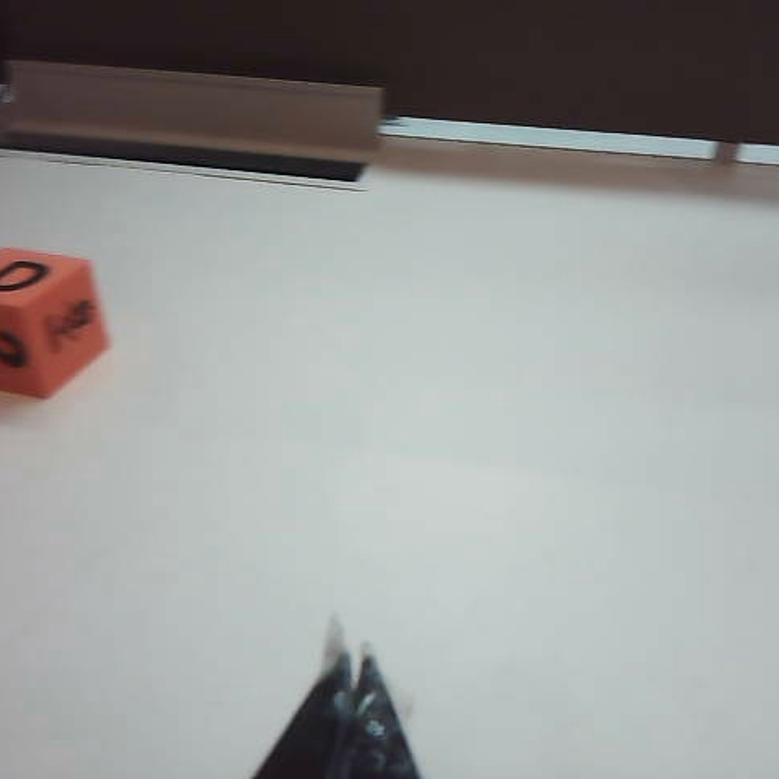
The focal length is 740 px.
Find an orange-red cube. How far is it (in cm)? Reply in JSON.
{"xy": [23, 320], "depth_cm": 33.4}
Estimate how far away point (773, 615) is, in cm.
26.6
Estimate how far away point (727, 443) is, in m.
0.347
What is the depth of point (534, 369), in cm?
39.5
